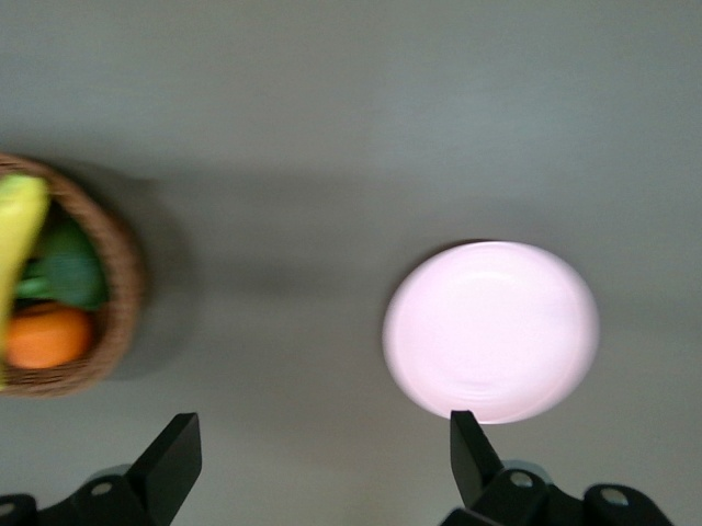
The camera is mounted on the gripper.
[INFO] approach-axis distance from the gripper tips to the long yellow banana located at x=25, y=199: 0.189 m
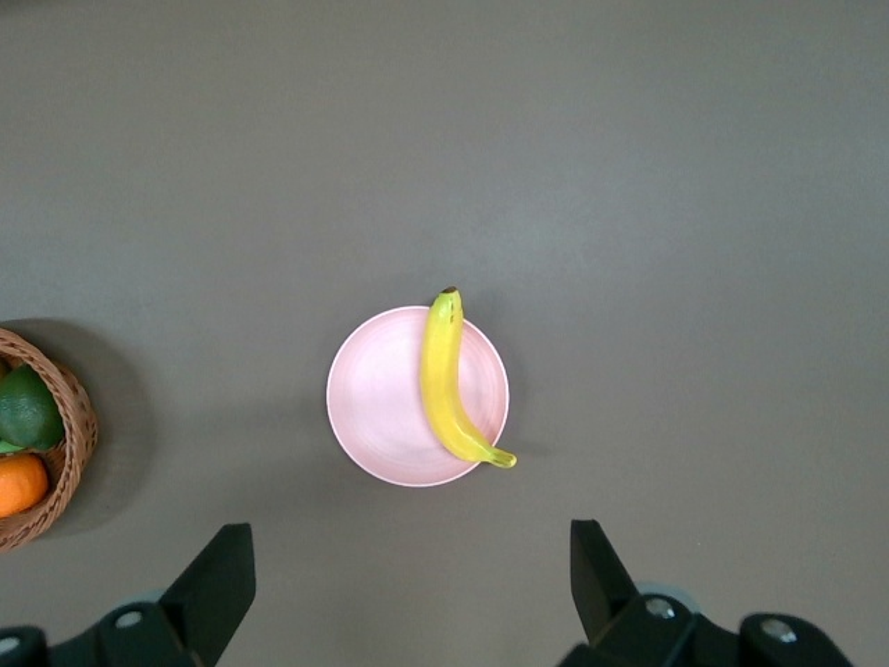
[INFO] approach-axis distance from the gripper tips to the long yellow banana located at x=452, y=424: 0.390 m
